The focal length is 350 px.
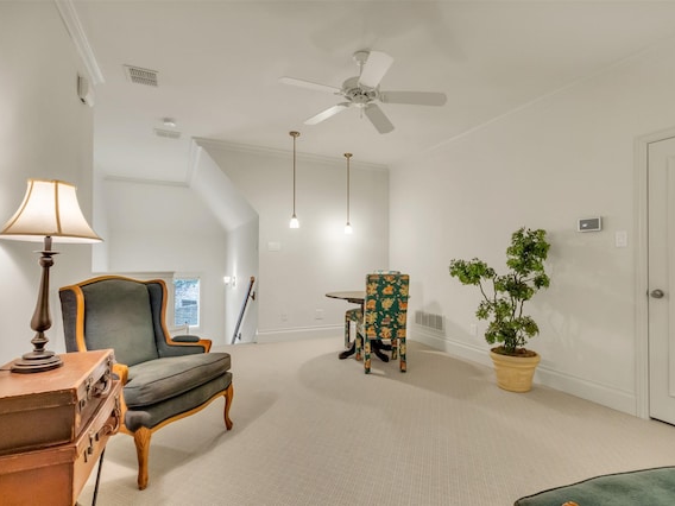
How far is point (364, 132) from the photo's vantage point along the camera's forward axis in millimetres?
4223

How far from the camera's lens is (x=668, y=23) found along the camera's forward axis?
2174mm

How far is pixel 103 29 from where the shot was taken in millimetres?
2442

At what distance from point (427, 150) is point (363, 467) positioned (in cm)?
403

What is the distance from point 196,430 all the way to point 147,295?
0.99m

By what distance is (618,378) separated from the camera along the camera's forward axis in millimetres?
2616

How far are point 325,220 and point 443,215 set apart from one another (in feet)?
5.83

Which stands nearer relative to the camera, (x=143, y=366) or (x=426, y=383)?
(x=143, y=366)

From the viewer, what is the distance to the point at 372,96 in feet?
8.83

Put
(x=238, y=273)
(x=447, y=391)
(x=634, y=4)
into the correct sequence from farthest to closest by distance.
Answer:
1. (x=238, y=273)
2. (x=447, y=391)
3. (x=634, y=4)

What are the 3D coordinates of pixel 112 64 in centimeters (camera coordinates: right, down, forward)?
(-177, -149, 286)

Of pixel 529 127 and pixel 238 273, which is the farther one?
pixel 238 273

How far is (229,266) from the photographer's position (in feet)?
25.0

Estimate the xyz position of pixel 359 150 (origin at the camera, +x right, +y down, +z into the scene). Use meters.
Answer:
(0.32, -1.45, 4.93)

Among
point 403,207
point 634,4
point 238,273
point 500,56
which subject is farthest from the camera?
point 238,273

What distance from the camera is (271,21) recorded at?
2.31 metres

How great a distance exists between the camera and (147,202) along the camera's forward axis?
693 centimetres

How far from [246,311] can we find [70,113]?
12.8ft

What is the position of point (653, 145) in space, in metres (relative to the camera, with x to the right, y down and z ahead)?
(2.31, -0.79, 2.45)

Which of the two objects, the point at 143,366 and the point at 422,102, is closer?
the point at 143,366

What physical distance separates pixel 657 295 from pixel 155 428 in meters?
3.35

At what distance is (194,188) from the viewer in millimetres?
6830

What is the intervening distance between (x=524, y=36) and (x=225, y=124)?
10.1 feet
